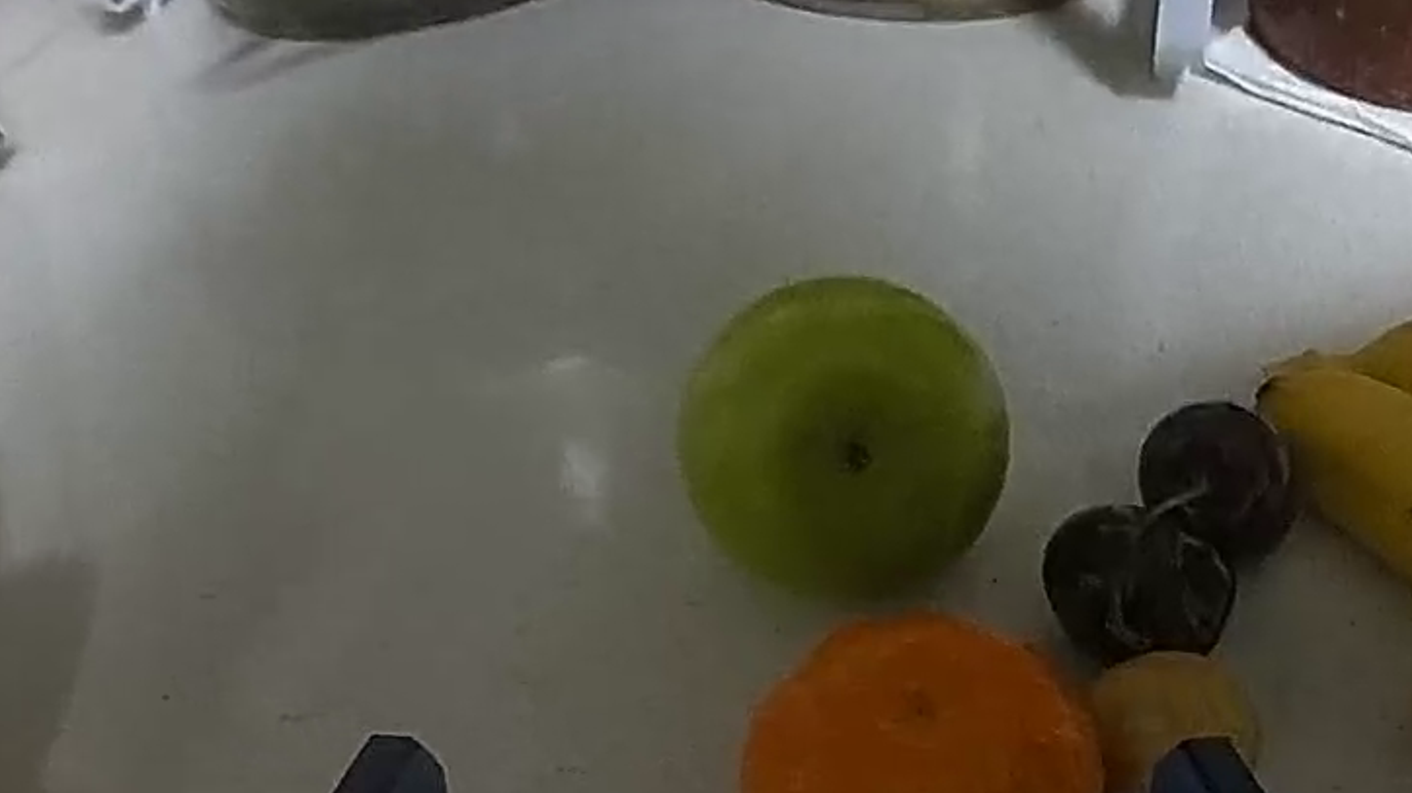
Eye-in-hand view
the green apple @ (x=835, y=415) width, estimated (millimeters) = 48
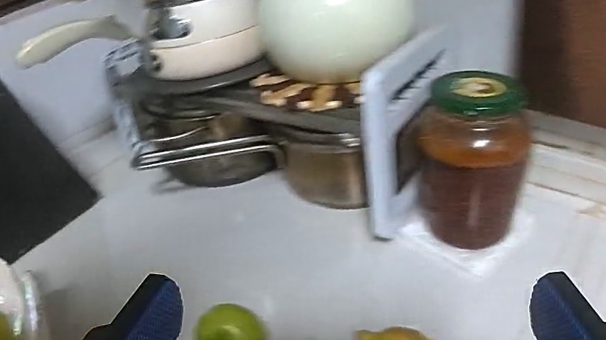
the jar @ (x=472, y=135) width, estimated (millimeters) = 87
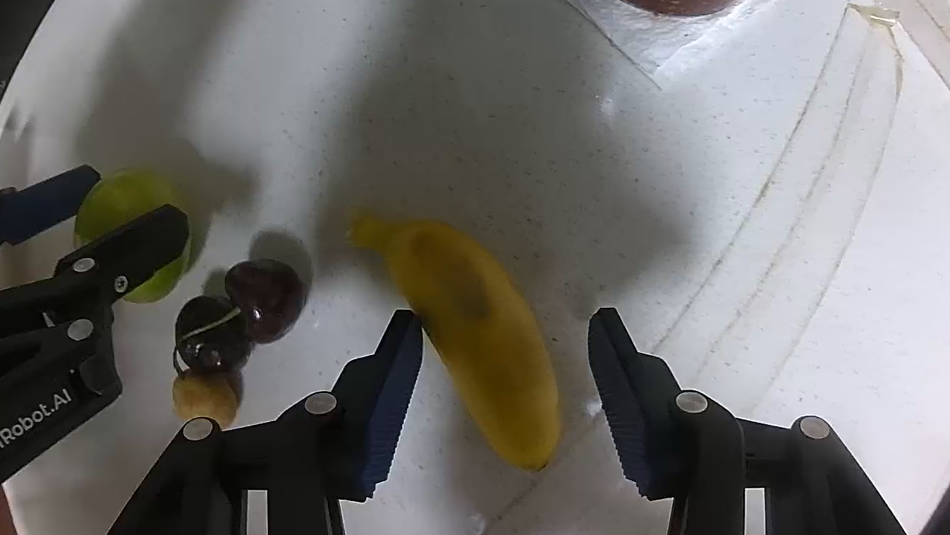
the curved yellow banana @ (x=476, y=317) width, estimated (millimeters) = 29
